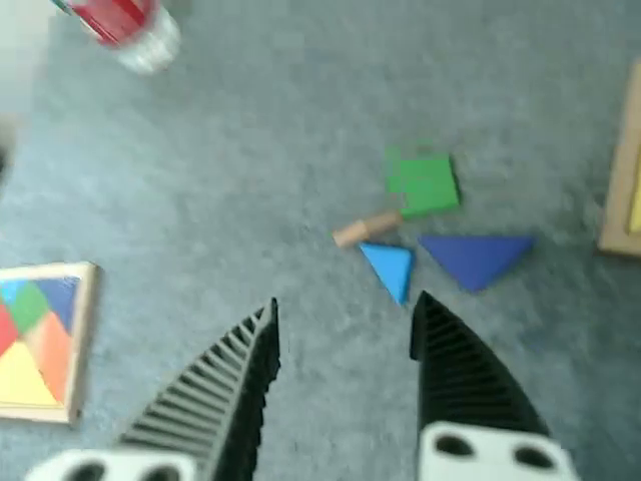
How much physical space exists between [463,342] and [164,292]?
0.276 meters

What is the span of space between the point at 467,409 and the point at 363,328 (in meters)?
0.201

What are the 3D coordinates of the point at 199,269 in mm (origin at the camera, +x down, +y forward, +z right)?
(20, 333, -89)

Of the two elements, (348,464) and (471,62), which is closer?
(348,464)

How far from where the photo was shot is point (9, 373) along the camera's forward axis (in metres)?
0.346

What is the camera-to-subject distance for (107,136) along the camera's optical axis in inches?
15.63

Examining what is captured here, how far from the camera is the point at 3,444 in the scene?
0.349m

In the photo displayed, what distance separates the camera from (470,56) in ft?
1.017

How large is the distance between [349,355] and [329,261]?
0.205ft

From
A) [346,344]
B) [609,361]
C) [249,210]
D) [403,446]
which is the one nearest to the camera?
[609,361]

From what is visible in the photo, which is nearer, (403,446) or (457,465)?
(457,465)

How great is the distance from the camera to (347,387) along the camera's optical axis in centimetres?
27.9

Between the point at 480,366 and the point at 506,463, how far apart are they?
0.094 ft

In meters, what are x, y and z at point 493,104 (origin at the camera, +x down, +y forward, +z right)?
(-0.089, 0.294, 0.112)

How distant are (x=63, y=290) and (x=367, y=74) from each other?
285 millimetres

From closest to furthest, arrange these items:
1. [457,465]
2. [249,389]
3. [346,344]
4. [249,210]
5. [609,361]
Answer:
[457,465] → [249,389] → [609,361] → [346,344] → [249,210]

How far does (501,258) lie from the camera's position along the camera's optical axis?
0.851ft

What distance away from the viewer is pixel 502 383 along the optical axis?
9.1cm

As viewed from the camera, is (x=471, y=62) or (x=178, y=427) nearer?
(x=178, y=427)

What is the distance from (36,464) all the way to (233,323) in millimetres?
186

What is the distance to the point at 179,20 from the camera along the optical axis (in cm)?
40.9

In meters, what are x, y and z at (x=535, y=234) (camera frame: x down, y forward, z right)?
(-0.004, 0.264, 0.125)

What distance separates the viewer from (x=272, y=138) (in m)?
0.341
